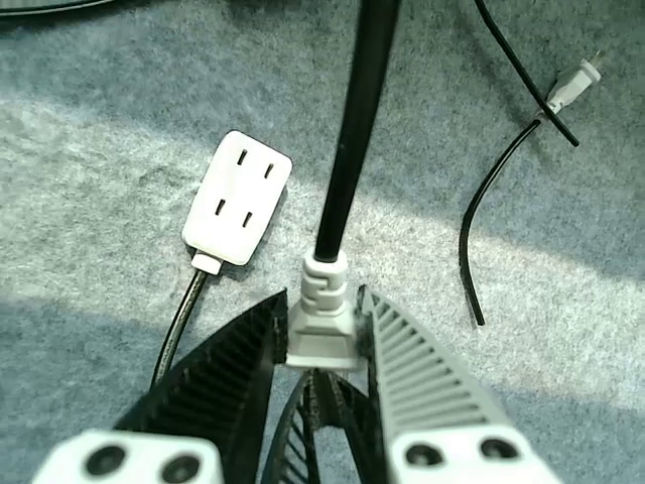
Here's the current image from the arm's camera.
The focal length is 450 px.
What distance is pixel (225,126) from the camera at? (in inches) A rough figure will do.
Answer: Roughly 8 in from the viewpoint.
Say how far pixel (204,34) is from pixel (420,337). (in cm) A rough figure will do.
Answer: Somewhere around 16 cm.
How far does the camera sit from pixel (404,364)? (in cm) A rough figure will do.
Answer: It's roughly 10 cm from the lens.
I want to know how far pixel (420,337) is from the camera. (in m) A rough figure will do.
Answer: It's roughly 0.11 m from the lens.
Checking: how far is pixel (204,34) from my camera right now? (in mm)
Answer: Looks like 192 mm.
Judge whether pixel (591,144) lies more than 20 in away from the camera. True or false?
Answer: False
